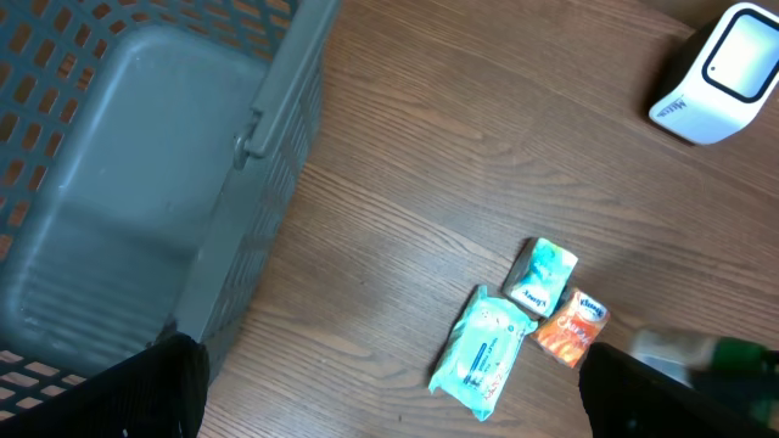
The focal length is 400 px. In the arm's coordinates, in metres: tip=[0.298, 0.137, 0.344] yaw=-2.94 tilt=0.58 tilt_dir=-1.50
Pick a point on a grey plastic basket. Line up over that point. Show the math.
Grey plastic basket: pixel (161, 90)
Going straight down, the gripper lands at: (362, 287)
Gap right in the picture ~ -0.222 m
Gap up in the picture ~ 0.209 m
Picture right, in the arm's axes = (cos(yaw), sin(yaw)) = (cos(-2.94), sin(-2.94)) = (-0.980, -0.200)
Picture up, in the arm's axes = (-sin(yaw), cos(yaw)) = (0.200, -0.980)
Move = gap right * picture right + gap up * picture up = -0.222 * (-0.980, -0.200) + 0.209 * (0.200, -0.980) = (0.259, -0.160) m
New position = tip + move = (0.298, 0.137) + (0.259, -0.160) = (0.557, -0.023) m
Length of the move = sqrt(0.259**2 + (-0.160)**2) = 0.304 m
Lined up to begin with (within 0.02 m)? 0.304 >= 0.02, so no
